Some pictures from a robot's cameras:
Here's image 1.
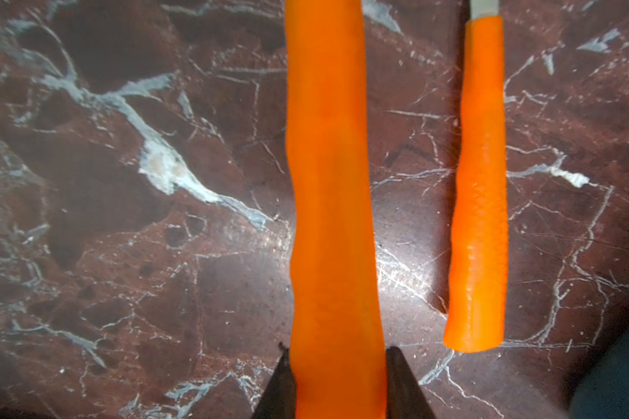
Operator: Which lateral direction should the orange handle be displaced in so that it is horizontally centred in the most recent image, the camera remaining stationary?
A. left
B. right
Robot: A
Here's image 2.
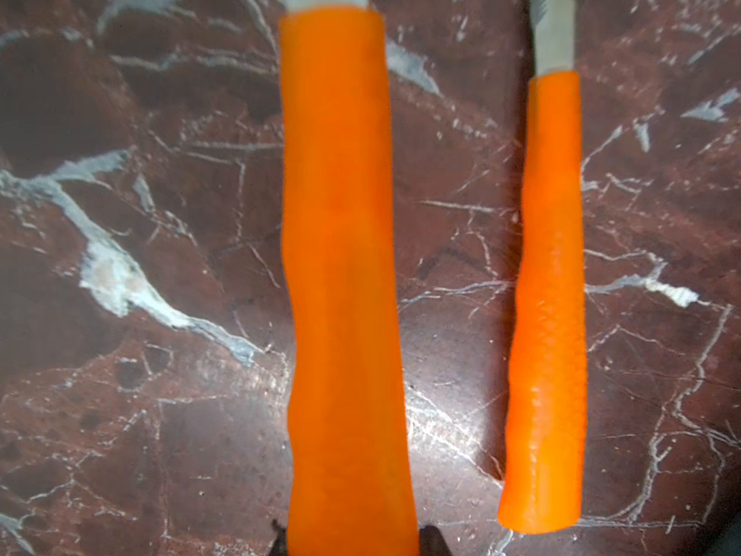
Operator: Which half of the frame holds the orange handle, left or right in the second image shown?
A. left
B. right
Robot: B
